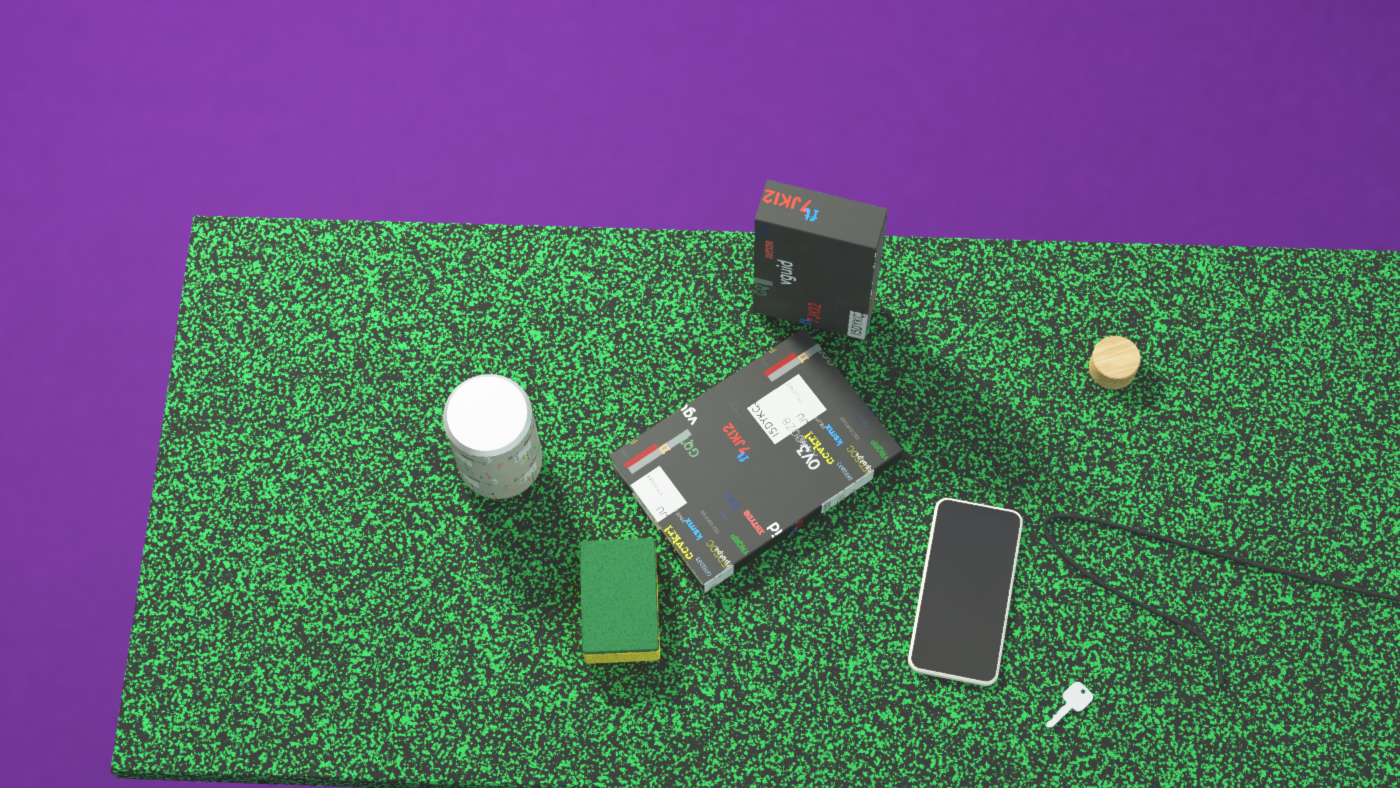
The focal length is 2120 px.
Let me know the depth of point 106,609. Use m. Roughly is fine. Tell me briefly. Its depth is about 2.5 metres.
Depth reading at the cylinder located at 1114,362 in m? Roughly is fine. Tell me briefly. The camera is 1.9 metres from the cylinder located at 1114,362.
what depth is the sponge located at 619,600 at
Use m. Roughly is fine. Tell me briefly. The depth is 1.8 metres.
